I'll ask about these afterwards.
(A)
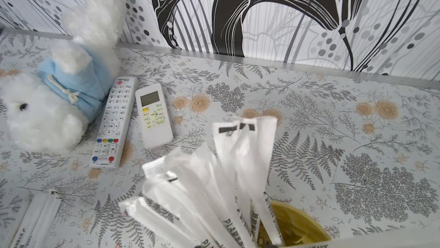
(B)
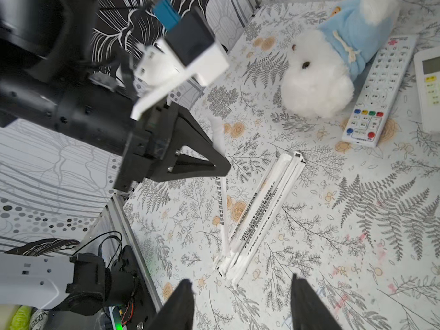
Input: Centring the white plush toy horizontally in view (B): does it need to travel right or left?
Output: left
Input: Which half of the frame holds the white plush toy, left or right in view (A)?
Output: left
